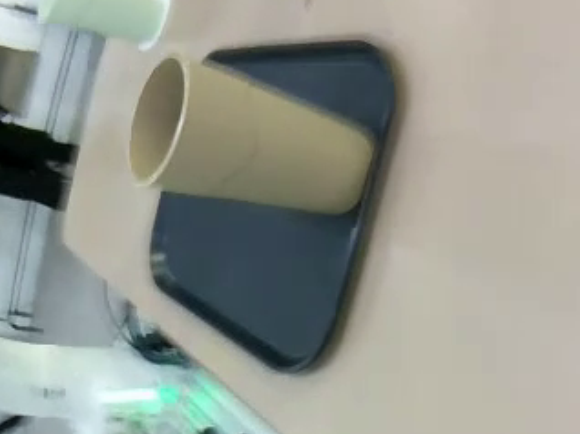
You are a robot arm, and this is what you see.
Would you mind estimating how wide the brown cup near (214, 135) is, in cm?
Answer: 7.5 cm
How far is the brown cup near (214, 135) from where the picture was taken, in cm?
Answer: 37.8 cm
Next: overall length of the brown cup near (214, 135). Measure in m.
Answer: 0.167 m
